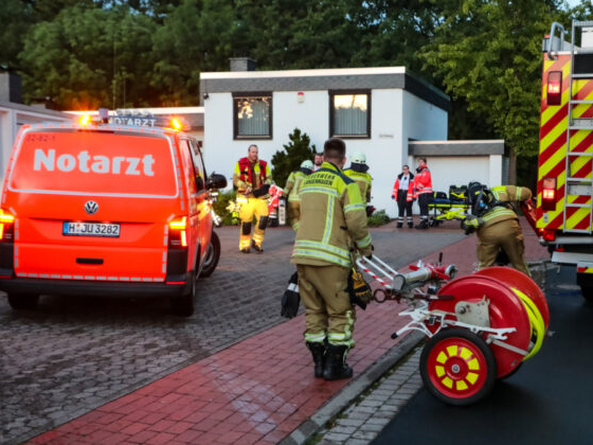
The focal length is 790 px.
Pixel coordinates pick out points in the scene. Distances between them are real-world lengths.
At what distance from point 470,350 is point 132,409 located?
2.36 m

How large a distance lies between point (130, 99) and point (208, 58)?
5443mm

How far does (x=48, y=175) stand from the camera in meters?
7.93

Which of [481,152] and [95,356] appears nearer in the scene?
[95,356]

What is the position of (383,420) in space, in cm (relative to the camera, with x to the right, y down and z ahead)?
(59, 132, 526)

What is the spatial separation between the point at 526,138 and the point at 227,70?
848 inches

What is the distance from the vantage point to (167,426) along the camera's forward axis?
4.97 m

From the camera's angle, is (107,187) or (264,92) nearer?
(107,187)

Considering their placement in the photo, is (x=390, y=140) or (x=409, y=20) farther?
(x=409, y=20)

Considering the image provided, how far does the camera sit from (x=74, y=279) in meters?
7.80

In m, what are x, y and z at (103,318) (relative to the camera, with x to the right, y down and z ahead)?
(-2.08, 1.03, 8.50)

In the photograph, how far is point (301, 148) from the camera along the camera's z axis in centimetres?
2478

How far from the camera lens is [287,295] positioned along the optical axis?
6264mm

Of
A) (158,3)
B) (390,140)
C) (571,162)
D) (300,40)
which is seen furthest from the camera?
(158,3)

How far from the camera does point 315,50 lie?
141 ft

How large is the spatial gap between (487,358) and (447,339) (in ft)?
1.05

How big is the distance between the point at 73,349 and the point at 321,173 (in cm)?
284

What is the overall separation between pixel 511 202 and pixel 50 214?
5189 mm

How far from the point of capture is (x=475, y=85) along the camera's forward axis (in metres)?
28.6

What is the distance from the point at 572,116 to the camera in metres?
8.07

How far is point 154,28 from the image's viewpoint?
155 feet

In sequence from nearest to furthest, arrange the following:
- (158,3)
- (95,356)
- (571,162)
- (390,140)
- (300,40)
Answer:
1. (95,356)
2. (571,162)
3. (390,140)
4. (300,40)
5. (158,3)

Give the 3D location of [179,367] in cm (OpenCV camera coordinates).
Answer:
(-96, 118, 644)
